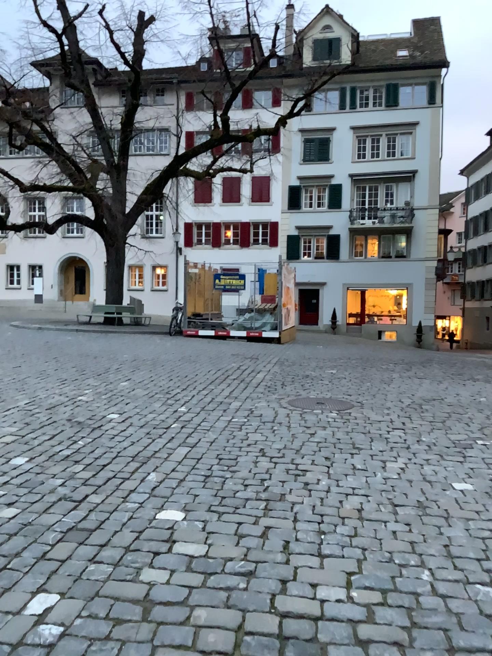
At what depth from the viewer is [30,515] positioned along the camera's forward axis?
10.4 ft

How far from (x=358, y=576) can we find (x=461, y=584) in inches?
18.6

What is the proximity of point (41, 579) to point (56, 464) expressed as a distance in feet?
5.27

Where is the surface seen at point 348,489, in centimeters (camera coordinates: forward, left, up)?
(372, -71, -115)

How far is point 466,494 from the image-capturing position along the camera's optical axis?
3688 millimetres

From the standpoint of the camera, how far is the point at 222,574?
2572 mm

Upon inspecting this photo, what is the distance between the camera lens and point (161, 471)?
399 centimetres

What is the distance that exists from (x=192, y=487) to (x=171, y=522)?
58 cm

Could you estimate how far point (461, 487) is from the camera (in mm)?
3812

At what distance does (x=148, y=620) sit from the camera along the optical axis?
7.25 feet

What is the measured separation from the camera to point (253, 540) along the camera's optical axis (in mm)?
2918

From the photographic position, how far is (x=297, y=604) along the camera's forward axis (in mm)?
2354

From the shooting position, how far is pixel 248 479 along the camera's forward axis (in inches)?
153

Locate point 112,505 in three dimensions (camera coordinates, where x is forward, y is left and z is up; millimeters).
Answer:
(3357, 814, -1132)

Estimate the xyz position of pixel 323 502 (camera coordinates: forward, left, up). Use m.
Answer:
(3.49, -0.50, -1.16)
